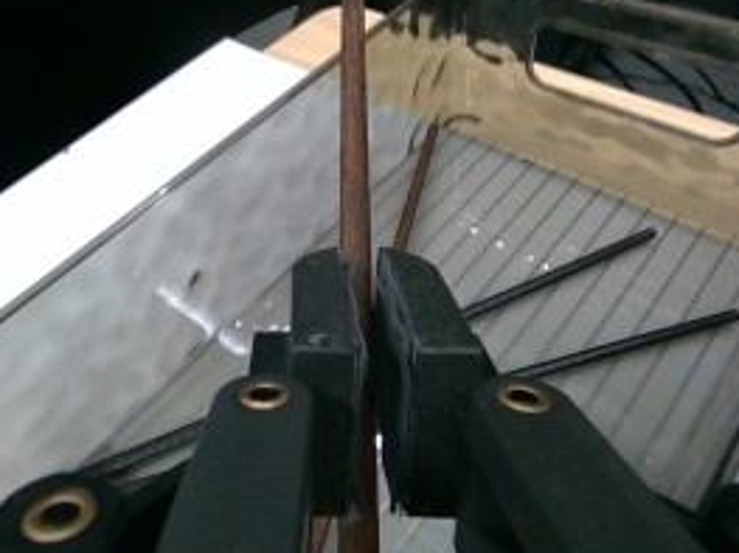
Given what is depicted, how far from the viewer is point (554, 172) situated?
27.6 cm

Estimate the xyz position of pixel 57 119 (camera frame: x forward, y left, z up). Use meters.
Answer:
(0.837, 0.455, 0.230)

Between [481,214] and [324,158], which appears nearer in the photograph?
[324,158]

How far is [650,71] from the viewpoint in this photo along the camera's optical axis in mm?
1369

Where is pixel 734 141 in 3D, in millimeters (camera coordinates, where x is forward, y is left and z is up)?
(232, -129, 49)

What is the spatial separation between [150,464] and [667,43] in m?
0.230

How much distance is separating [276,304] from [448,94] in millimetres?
133

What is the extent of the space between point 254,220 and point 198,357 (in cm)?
5.7

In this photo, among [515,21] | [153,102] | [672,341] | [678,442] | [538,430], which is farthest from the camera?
[153,102]

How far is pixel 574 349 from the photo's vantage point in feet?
0.729

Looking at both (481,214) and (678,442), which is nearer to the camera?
(678,442)

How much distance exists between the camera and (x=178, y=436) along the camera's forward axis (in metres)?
0.200

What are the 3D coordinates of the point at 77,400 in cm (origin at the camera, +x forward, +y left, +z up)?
(19.0, 9.5, -4.0)

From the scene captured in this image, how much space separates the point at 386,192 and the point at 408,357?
0.676 ft

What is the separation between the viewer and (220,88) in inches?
13.13

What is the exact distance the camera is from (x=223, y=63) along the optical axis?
348 millimetres

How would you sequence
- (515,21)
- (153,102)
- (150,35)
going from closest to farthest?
(515,21), (153,102), (150,35)

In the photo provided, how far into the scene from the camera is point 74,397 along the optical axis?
0.188m

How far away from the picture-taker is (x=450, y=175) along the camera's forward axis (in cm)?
28.0

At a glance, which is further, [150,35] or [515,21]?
[150,35]

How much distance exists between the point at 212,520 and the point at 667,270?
22.6 cm

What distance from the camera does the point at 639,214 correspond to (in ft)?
0.843
